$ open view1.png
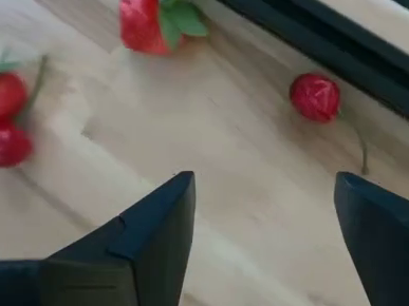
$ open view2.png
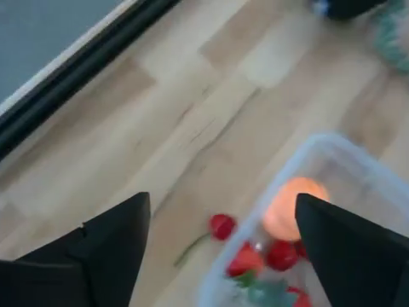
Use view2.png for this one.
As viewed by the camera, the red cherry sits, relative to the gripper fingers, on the right.
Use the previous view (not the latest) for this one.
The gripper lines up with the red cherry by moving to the left.
